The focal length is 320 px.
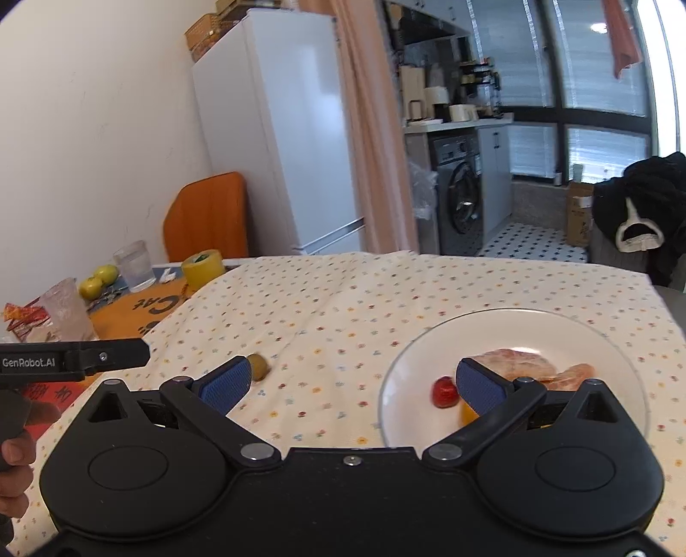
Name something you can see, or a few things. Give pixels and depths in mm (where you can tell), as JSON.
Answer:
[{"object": "partly hidden orange fruit", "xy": [466, 414]}, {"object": "small glossy red fruit", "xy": [443, 392], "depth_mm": 228}]

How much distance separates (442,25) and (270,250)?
6.097ft

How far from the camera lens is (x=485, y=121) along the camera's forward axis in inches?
70.79

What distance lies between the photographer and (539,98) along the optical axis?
1.943 meters

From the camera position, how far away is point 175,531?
0.104 ft

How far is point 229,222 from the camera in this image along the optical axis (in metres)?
1.058

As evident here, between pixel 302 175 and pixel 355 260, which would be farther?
pixel 302 175

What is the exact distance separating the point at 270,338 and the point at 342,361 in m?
0.107

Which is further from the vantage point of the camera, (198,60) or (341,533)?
(198,60)

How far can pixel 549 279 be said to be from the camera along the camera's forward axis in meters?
0.376

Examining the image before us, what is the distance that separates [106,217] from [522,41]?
3.029 m

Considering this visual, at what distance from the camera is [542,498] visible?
0.123 ft

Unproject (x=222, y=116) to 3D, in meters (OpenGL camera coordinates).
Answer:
(-0.503, 0.642, -1.030)

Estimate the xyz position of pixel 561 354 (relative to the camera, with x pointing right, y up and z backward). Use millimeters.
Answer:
(184, -63, -235)

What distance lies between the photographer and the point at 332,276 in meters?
0.494

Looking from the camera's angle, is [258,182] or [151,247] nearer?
[258,182]

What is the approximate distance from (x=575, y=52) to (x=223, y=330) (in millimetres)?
2832

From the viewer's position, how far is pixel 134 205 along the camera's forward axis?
3.500 ft
